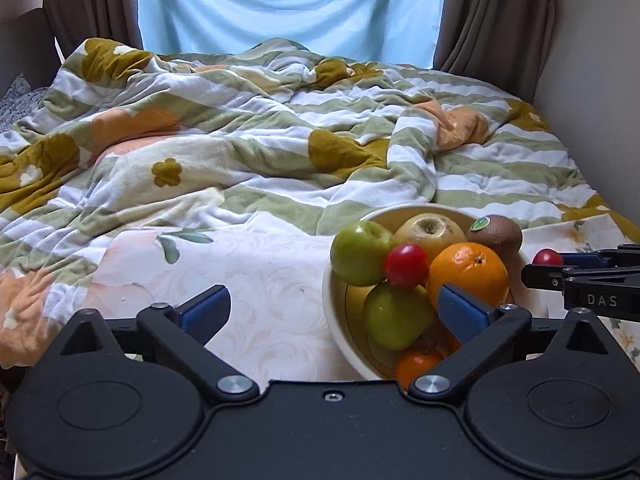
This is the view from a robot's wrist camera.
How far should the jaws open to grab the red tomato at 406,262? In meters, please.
0.028 m
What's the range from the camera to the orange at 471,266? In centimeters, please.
That's 19.0 cm.
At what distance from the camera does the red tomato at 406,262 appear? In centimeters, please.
I'd estimate 20.7 cm.
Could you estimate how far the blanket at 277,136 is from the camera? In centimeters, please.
66.1 cm, roughly.
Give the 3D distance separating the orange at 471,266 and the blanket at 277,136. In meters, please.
Estimated: 0.544 m.
